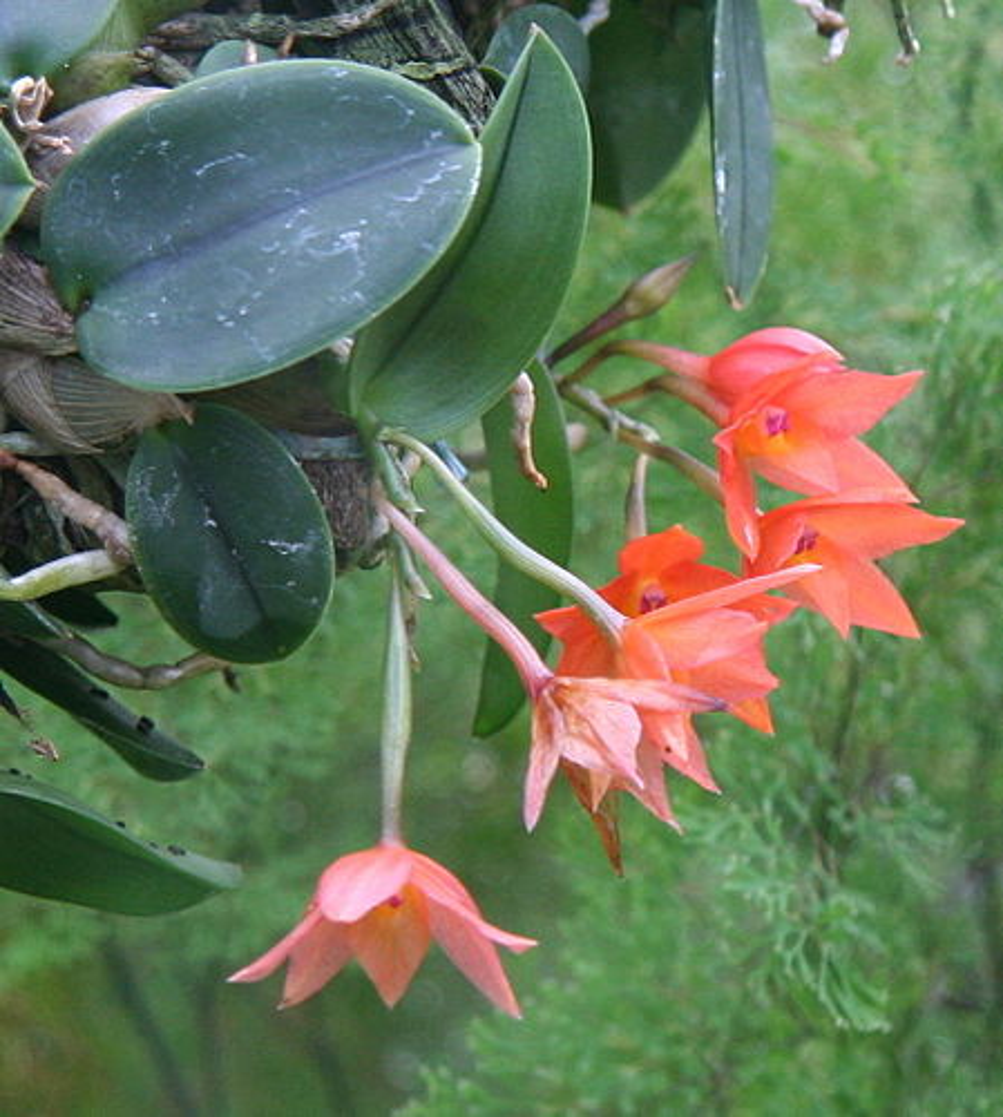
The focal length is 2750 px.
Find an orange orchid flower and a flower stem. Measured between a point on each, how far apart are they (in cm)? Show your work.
Orange orchid flower: pixel (389, 930), depth ≈ 46.3 cm
Flower stem: pixel (394, 707), depth ≈ 45.4 cm
Offset in the image plane ≈ 3.8 cm
Depth offset = 46.3 - 45.4 = 0.9 cm
Straight-line distance = sqrt(offset in the image plane^2 + depth offset^2) = sqrt(3.8^2 + 0.9^2) = 3.9 cm
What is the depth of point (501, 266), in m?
0.44
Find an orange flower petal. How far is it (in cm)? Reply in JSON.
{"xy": [392, 943], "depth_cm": 46.4}
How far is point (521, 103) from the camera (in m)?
0.43
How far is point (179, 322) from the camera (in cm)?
42.1
